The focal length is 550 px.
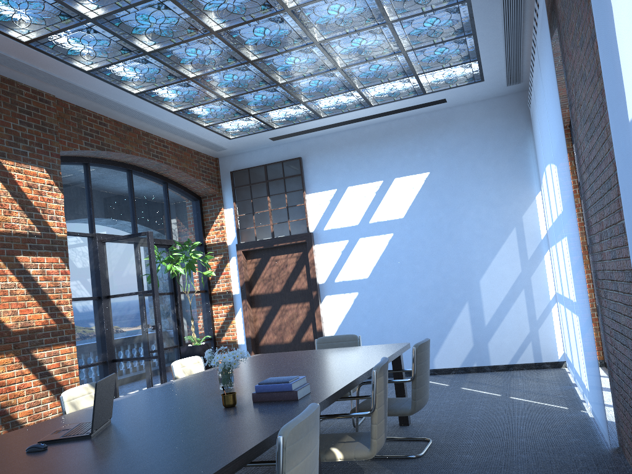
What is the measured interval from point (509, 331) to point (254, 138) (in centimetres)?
489

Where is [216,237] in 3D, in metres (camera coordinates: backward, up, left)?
(-9.58, 0.37, 1.75)

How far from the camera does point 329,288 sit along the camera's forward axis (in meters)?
8.90

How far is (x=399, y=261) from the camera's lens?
8510mm

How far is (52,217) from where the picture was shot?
597 cm

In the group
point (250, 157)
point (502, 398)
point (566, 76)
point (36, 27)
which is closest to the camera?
point (566, 76)

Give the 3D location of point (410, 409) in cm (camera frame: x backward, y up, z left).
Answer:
(-446, -123, -77)

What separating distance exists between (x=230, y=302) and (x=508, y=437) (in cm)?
573

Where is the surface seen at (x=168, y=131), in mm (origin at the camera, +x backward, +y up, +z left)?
(-7889, 1833, 2132)

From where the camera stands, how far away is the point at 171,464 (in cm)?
217

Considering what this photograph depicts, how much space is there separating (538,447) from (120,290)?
5241 mm

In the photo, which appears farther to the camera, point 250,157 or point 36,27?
point 250,157

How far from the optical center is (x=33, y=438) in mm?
2977

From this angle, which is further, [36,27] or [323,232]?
[323,232]

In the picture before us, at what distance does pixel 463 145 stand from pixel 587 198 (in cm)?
440

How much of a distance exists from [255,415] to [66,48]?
4195 millimetres

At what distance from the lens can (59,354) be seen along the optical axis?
5820 millimetres

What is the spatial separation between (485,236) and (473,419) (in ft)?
11.2

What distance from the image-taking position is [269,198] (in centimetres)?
925

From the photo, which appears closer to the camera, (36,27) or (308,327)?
(36,27)

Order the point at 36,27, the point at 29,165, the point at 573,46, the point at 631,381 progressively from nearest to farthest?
the point at 631,381
the point at 573,46
the point at 36,27
the point at 29,165

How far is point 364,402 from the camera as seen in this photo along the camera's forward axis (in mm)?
4932

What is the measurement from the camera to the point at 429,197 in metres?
8.38
